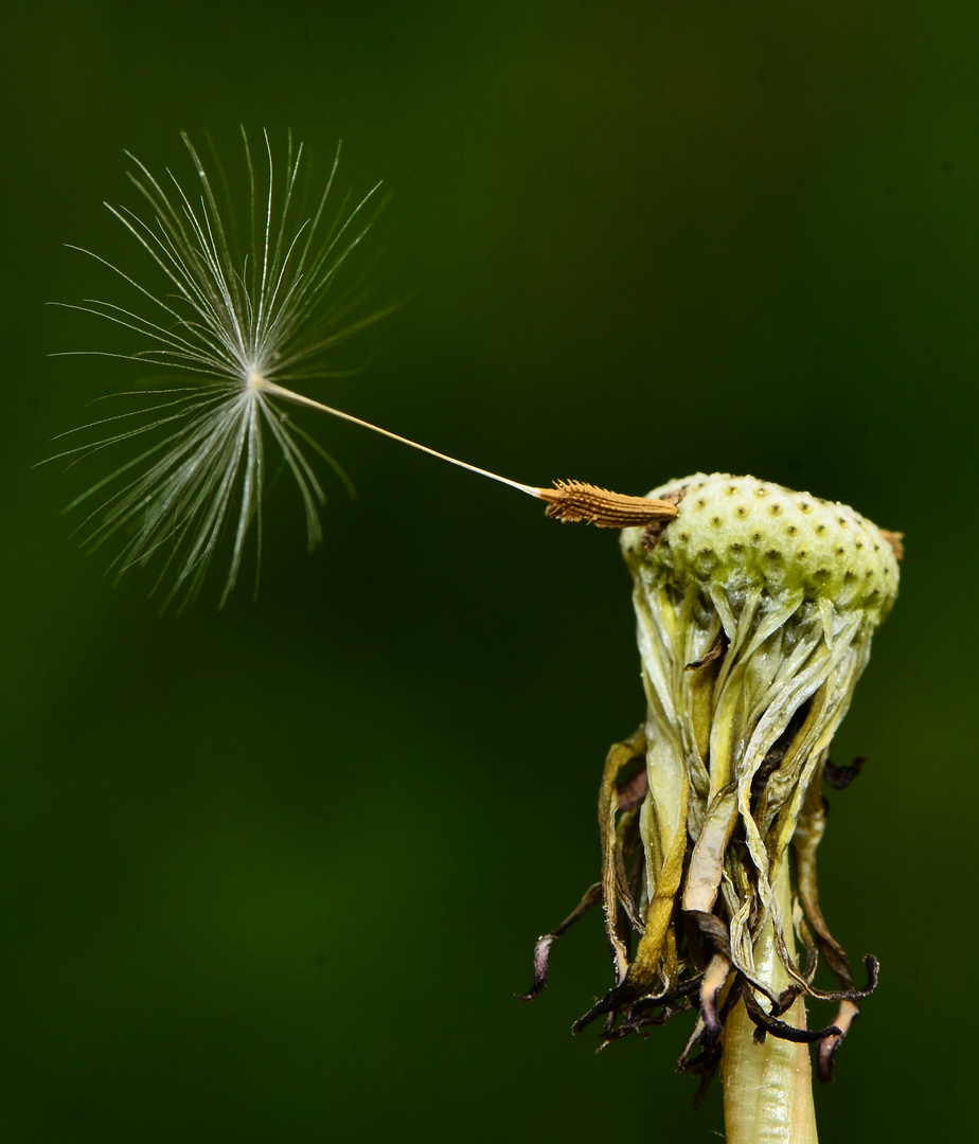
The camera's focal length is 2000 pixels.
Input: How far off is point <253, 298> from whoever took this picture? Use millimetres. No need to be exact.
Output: 57 millimeters
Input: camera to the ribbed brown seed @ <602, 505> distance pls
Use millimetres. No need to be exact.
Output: 49 millimeters
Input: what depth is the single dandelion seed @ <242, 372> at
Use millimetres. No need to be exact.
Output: 56 millimeters
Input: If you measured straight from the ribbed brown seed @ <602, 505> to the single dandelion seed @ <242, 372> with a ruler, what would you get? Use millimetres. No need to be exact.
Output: 13 millimeters
